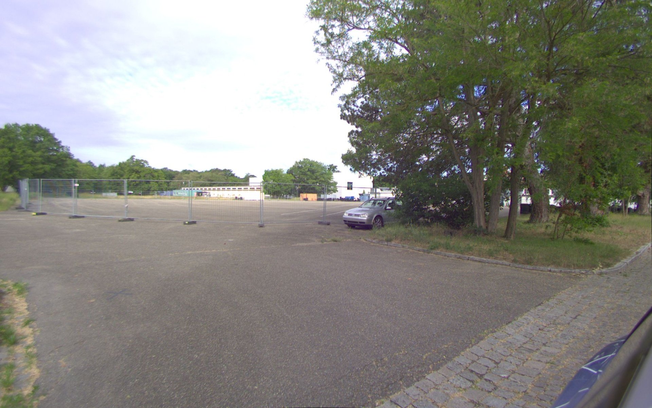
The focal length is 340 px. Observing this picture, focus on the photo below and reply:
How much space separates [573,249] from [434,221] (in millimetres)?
4380

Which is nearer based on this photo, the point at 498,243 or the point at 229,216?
the point at 498,243

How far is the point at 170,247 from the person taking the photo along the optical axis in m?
9.17

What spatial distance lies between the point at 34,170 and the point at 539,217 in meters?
89.0

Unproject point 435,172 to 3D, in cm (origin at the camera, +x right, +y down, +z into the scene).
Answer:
(427, -100, 1265)

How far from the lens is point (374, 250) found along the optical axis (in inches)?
375

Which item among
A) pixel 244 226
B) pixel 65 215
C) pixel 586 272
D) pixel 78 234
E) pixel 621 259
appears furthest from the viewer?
pixel 65 215

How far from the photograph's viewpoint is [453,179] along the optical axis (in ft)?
46.4

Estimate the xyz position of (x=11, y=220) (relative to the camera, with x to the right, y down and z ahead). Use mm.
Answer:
(-14445, 915, 15694)

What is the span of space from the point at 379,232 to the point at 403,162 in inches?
375

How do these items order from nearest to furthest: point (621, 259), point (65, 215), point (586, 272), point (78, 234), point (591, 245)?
point (586, 272), point (621, 259), point (591, 245), point (78, 234), point (65, 215)

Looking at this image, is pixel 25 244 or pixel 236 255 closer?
pixel 236 255

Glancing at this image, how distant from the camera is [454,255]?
9.07 metres

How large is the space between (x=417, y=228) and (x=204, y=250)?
264 inches

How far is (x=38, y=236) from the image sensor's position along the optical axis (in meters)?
10.6

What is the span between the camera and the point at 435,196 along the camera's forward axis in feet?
41.0

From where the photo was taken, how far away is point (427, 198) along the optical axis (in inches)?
470

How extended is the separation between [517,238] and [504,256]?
3.09 meters

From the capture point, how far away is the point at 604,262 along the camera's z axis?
317 inches

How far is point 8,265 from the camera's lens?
6.68 meters

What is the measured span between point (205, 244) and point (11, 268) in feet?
13.9

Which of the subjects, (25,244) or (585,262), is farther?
(25,244)

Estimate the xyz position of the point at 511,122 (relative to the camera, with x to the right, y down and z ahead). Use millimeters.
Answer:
(5709, -2224, 10116)
